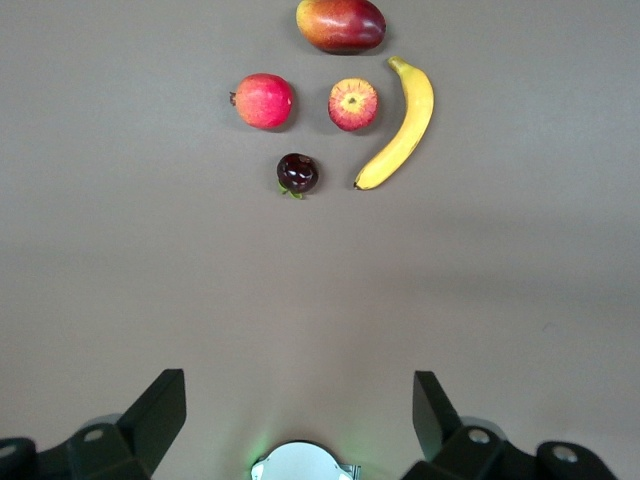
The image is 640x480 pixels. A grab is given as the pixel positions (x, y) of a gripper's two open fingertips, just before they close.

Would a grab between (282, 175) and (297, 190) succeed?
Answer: No

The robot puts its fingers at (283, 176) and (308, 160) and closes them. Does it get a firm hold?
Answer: No

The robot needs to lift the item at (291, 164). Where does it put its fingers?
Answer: [[288, 147], [308, 197]]

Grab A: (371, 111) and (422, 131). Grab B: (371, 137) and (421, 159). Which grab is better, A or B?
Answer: B

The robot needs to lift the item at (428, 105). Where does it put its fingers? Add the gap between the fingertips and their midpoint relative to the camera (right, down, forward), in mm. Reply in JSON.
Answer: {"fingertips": [[388, 128], [426, 139]], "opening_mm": 59, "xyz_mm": [124, -162, 568]}

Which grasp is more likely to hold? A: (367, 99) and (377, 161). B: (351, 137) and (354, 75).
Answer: B

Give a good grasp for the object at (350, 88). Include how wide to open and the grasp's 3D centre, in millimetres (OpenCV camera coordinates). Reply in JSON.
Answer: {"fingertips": [[321, 108], [383, 105]], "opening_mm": 87, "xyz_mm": [41, -192, 542]}

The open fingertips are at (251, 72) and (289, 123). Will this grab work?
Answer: Yes

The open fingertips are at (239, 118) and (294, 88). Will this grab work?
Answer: Yes

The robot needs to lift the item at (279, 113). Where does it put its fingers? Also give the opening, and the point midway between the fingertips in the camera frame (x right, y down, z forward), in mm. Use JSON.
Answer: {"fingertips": [[252, 130], [279, 71]], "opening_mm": 90, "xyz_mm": [-82, -202, 548]}

